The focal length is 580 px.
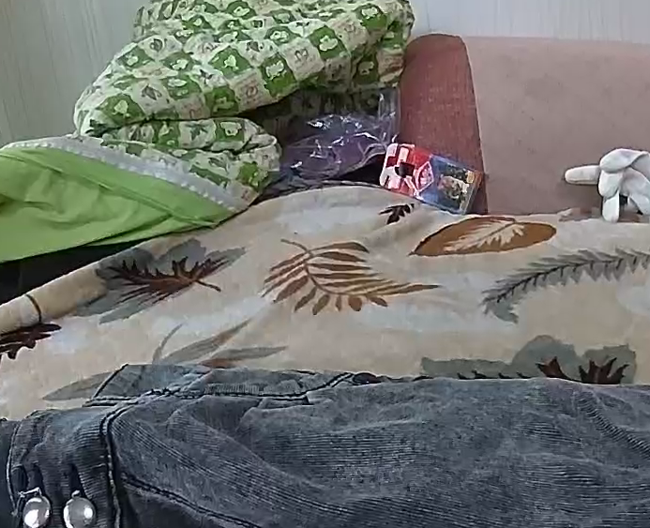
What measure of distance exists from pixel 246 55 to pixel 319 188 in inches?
7.43

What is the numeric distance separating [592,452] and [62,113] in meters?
1.139

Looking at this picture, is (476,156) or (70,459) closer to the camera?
(70,459)

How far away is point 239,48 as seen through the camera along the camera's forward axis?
2.209 feet

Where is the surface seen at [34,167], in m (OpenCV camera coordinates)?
(-0.300, -0.114, 0.547)

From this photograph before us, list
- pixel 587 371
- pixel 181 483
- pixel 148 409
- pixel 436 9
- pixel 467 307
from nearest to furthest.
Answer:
1. pixel 181 483
2. pixel 148 409
3. pixel 587 371
4. pixel 467 307
5. pixel 436 9

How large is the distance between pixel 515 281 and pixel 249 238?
0.281 m

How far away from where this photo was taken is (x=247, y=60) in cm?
66.5

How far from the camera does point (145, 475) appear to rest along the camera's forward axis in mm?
219

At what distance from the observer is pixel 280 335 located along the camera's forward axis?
0.426 meters

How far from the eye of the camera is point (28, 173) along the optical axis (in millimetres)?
546

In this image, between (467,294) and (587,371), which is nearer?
(587,371)

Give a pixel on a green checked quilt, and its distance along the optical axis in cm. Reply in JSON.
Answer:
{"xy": [242, 64], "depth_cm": 66.2}

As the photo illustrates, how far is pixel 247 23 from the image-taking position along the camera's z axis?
2.401 ft

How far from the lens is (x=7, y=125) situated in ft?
3.583

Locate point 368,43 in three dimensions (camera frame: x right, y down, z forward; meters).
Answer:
(0.056, -0.294, 0.721)

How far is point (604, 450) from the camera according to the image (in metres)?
0.219

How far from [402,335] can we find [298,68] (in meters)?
0.404
